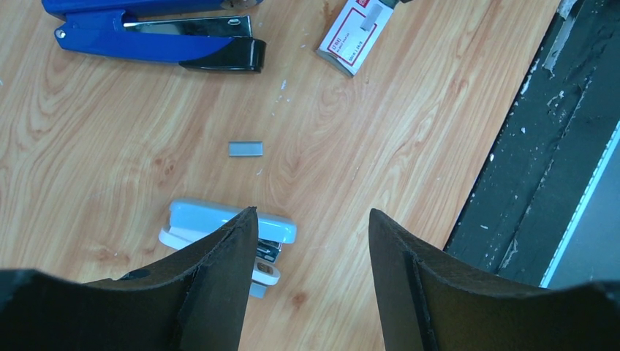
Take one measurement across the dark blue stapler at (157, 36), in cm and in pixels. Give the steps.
Actual size ≈ 13.8 cm
Endpoints: (55, 36), (251, 36)
Apparent size = 251 − 55 = 196 px
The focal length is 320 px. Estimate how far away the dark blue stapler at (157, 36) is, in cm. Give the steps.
Distance from the camera = focal length × actual size ÷ apparent size = 320 × 13.8 ÷ 196 = 22.5 cm
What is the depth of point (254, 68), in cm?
25.0
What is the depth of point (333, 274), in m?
0.303
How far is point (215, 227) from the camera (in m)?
0.251
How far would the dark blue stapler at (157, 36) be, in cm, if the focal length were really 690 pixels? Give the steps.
Distance from the camera = focal length × actual size ÷ apparent size = 690 × 13.8 ÷ 196 = 48.6 cm
